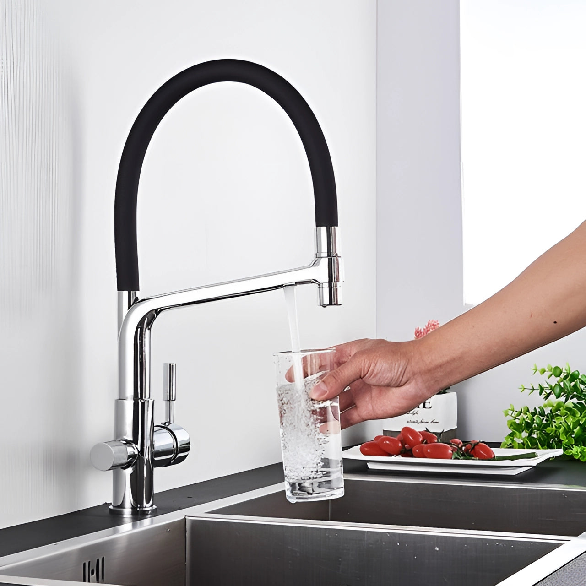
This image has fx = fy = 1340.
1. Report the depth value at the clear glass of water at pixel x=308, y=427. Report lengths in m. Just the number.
1.2
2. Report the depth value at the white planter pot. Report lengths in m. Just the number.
1.9
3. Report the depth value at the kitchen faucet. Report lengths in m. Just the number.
1.4
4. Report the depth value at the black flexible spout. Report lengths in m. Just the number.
1.4
